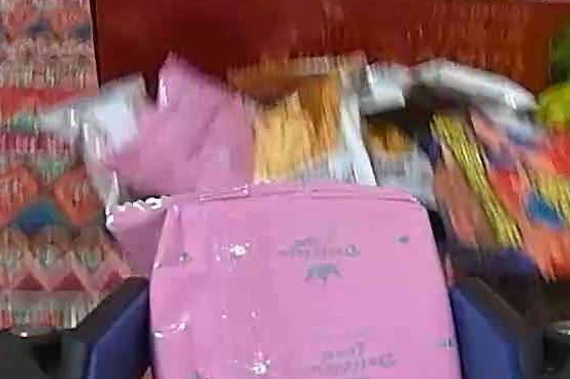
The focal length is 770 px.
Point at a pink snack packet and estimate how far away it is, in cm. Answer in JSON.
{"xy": [302, 328], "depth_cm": 12.6}
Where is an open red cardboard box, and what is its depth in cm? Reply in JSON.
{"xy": [364, 27], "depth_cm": 41.2}
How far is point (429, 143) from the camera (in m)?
0.325
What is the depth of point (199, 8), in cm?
39.5
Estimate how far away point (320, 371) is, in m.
0.121
